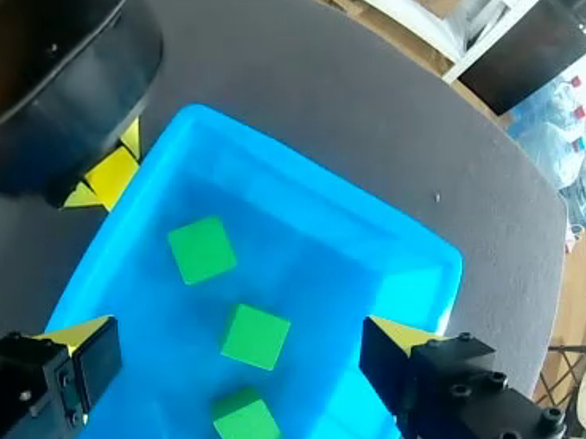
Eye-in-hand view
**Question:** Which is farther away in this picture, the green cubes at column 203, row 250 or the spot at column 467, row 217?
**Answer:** the spot at column 467, row 217

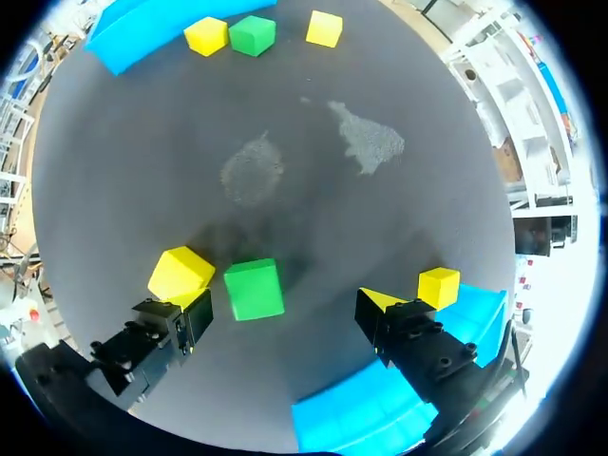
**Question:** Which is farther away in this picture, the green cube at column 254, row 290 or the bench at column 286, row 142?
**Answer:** the bench

